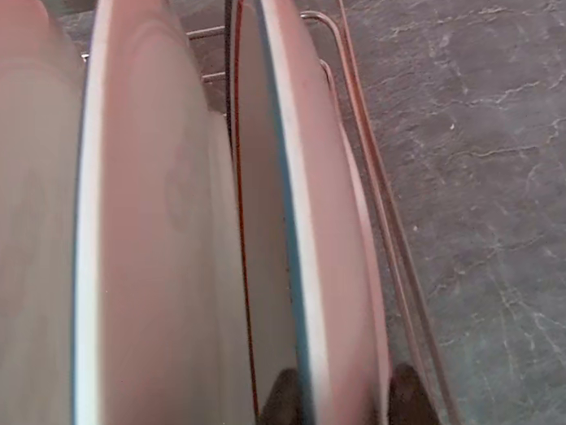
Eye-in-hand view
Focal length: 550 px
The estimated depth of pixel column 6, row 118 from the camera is 12.6 centimeters.
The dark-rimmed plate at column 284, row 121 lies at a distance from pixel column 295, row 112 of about 0.2 centimeters.
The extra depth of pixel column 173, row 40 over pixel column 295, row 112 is 4.2 centimeters.
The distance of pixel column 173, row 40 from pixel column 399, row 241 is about 19.0 centimeters.
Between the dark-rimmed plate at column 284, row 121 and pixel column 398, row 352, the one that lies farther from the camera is pixel column 398, row 352.
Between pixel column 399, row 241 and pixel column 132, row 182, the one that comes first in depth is pixel column 132, row 182.
